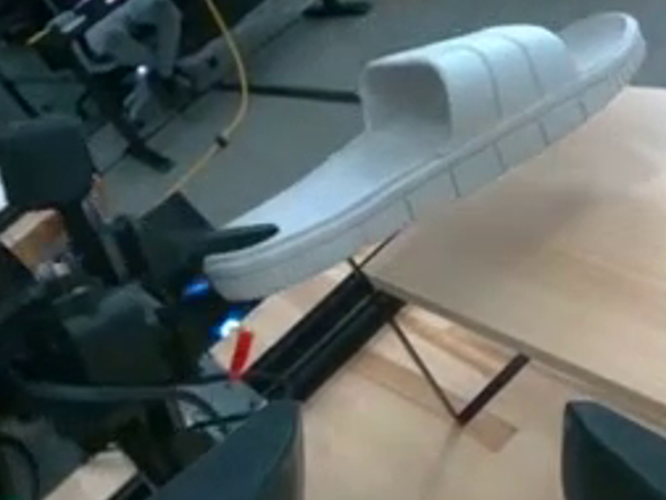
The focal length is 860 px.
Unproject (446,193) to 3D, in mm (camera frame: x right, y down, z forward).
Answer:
(55, -27, 411)

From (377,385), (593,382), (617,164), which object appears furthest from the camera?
(377,385)

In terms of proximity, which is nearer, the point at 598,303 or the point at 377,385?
the point at 598,303

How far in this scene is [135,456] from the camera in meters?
0.690

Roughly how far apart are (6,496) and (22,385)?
4.5cm

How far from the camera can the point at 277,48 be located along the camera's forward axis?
505.8cm

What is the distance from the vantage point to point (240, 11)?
5049 millimetres

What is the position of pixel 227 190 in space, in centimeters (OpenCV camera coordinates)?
(-45.2, -25.4, 378.2)

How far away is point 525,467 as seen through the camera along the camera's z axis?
1.782ft

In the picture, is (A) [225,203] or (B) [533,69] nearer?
(B) [533,69]

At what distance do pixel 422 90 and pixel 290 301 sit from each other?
0.477m

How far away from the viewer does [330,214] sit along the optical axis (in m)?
0.399

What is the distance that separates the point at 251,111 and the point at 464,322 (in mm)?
4096

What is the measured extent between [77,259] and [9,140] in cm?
6.4

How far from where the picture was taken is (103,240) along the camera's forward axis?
394 millimetres

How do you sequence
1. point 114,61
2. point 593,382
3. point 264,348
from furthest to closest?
1. point 114,61
2. point 264,348
3. point 593,382

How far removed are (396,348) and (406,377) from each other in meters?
0.042

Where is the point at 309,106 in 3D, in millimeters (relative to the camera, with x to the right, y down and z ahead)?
(-103, -662, 4032)

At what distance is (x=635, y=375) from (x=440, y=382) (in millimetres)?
308

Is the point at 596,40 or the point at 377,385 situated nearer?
the point at 596,40

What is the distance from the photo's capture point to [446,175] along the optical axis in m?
0.406

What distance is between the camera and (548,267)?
1.432 ft

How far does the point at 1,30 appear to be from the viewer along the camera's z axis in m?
4.606
